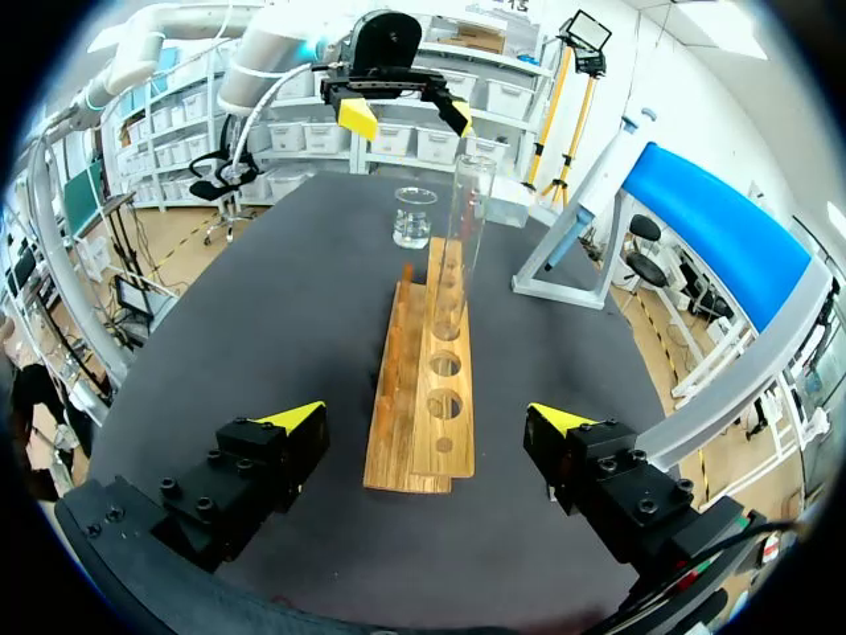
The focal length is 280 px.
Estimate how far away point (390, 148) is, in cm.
164.2
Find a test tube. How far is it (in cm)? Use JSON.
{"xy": [473, 171], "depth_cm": 11.9}
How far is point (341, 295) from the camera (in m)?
0.339
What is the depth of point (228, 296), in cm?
30.5
